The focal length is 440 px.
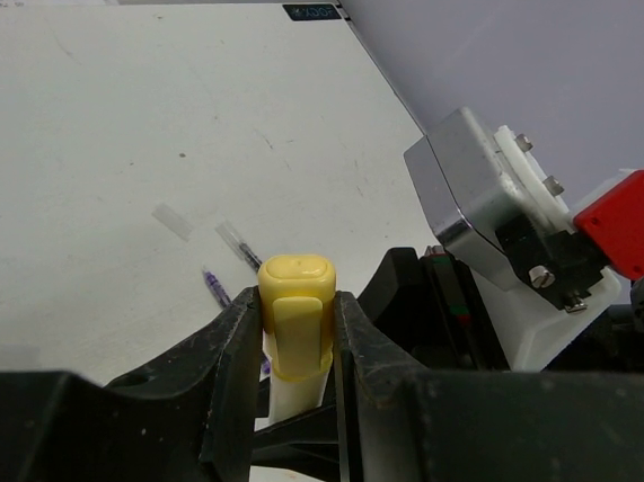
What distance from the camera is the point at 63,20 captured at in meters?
0.489

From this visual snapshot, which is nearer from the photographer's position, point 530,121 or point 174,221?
point 174,221

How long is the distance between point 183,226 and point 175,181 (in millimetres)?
53

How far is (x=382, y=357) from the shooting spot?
0.288 ft

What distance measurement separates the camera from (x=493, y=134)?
128mm

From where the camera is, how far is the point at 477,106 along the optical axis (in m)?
0.692

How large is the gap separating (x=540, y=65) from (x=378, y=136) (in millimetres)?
238

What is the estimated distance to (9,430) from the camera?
0.031 meters

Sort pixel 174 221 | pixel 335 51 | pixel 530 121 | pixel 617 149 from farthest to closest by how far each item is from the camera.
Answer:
1. pixel 335 51
2. pixel 530 121
3. pixel 617 149
4. pixel 174 221

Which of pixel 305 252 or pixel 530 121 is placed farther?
pixel 530 121

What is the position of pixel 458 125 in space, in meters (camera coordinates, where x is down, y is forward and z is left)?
(-0.032, 0.125, -0.038)

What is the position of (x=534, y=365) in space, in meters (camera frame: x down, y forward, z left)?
(0.038, 0.133, -0.064)

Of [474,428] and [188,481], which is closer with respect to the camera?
[474,428]

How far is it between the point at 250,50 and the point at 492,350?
573 mm

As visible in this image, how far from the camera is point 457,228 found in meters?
0.114

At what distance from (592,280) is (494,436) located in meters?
0.091

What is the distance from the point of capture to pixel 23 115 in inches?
16.56

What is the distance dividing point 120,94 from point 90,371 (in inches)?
11.71

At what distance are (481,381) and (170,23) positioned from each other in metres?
0.635

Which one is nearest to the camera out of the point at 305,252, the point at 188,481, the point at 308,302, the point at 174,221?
the point at 188,481

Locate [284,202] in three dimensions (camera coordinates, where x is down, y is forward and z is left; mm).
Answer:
(-46, 523, 44)

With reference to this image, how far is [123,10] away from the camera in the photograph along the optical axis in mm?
535

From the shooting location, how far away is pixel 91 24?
1.656 feet
